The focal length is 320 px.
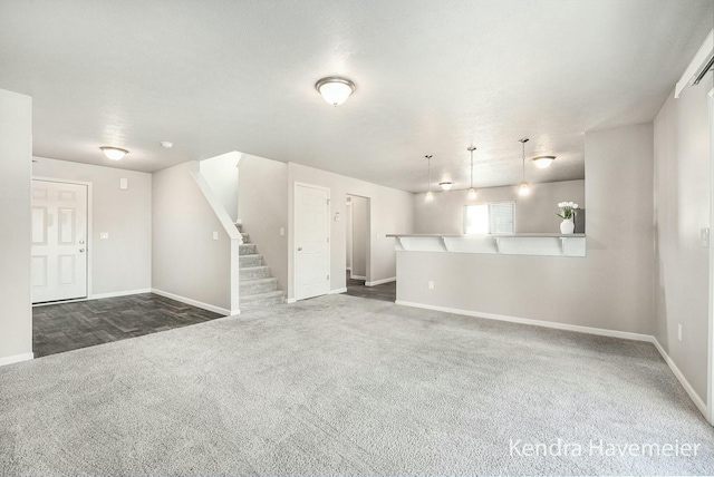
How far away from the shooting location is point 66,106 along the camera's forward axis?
3.17 m

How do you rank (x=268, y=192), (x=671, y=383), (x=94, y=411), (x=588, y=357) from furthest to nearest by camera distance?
1. (x=268, y=192)
2. (x=588, y=357)
3. (x=671, y=383)
4. (x=94, y=411)

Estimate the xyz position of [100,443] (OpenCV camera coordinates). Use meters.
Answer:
(-1.42, 1.14, 1.79)

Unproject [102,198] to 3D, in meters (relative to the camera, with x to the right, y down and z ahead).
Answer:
(-4.54, -0.71, 5.76)

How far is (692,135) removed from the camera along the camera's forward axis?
94.0 inches

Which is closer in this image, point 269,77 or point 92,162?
point 269,77

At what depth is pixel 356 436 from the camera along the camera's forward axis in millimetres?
1851

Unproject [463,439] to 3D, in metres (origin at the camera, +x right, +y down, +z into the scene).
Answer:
(0.60, 1.13, 1.82)

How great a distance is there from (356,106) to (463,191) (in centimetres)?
614

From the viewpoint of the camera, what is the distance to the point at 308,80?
104 inches

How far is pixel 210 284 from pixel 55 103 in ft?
9.40

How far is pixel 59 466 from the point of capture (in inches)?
63.7

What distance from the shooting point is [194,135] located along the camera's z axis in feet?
13.3

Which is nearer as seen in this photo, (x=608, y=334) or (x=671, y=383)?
(x=671, y=383)

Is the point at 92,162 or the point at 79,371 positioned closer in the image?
the point at 79,371

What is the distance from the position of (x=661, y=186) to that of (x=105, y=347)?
19.1ft

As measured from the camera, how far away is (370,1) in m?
1.75

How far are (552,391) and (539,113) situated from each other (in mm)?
2635

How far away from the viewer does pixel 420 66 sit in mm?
2414

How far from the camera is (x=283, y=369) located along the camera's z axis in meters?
2.79

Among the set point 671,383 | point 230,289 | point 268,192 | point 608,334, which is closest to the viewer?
point 671,383

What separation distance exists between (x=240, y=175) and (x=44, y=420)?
5.27 metres

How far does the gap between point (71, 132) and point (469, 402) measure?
16.9 feet
